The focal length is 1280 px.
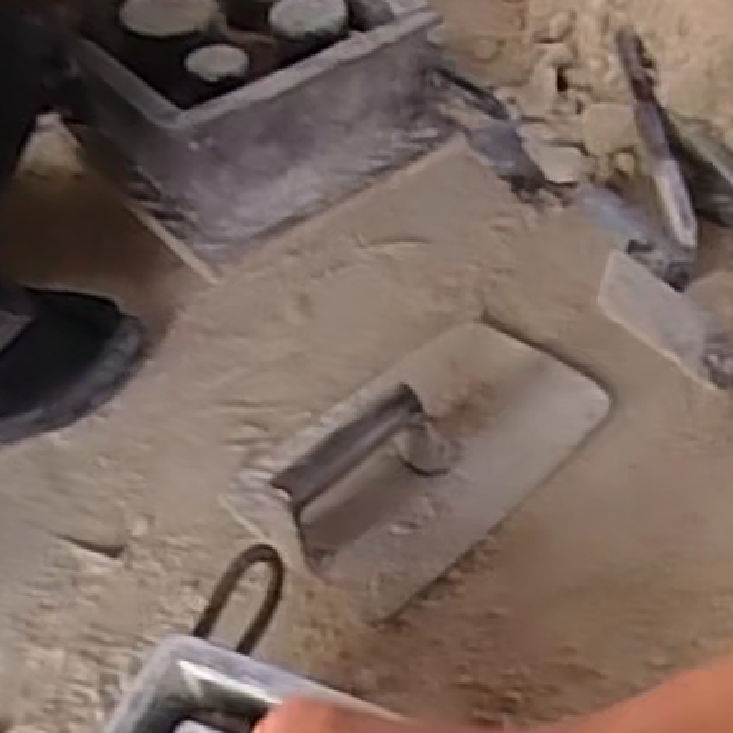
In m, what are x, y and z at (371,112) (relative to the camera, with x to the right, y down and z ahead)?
(0.004, -0.199, 0.997)

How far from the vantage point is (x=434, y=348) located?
2.806ft

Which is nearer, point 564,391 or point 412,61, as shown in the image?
point 564,391

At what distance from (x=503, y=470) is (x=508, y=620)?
0.346 feet

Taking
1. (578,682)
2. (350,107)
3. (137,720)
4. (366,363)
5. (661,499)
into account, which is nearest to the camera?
(137,720)

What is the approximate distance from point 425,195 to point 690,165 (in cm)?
20.9

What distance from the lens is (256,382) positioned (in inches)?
34.42

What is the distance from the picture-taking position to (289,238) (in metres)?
0.960

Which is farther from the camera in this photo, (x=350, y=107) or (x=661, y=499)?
(x=350, y=107)

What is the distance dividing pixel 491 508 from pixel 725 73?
451 millimetres

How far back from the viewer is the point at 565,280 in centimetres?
90.9

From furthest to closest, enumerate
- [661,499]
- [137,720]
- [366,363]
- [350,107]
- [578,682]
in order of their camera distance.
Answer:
[350,107] > [366,363] > [661,499] > [578,682] > [137,720]

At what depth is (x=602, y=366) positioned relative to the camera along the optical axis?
0.846 m

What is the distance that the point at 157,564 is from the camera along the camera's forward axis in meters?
0.779

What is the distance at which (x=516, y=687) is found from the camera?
69.8 centimetres

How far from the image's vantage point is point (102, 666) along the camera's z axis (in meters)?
0.737

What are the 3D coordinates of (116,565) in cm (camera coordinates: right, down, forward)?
(-14.9, 11.9, 78.1)

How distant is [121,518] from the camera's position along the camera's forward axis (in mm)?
808

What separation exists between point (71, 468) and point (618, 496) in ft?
1.151

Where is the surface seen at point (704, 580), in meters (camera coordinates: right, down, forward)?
(0.196, 0.124, 0.733)

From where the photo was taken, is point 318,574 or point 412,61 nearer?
point 318,574

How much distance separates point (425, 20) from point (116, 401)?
36.6 cm

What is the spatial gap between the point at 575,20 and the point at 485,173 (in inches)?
8.10
